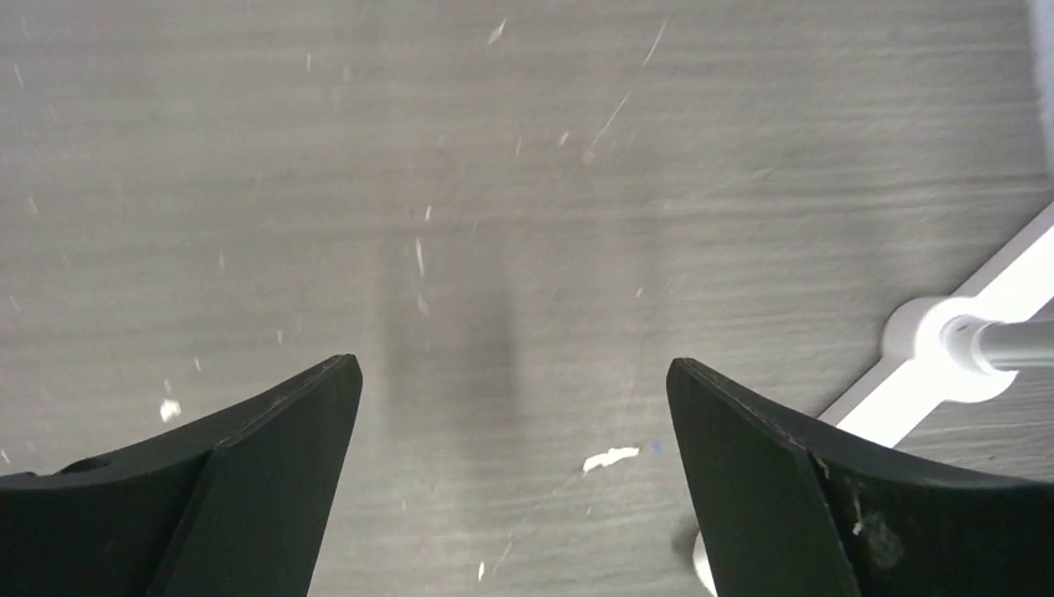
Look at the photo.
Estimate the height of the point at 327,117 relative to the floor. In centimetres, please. 0.0 centimetres
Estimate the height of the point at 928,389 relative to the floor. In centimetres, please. 2.2 centimetres
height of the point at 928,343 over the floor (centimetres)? 2.6 centimetres
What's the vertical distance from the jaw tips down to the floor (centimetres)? 14.4 centimetres
